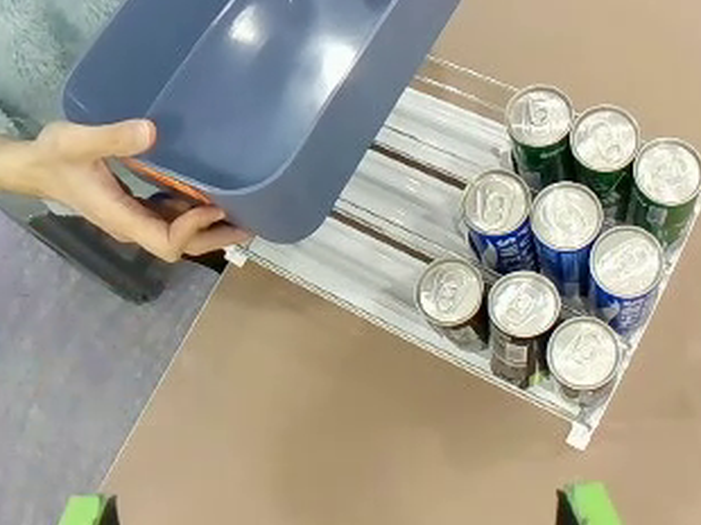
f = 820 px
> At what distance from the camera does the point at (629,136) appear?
0.570 metres
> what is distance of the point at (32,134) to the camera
0.679 metres
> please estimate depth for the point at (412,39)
0.551 metres
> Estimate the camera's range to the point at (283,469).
0.715 metres
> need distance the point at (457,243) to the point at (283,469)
0.257 metres
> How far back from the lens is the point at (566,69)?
0.747 metres
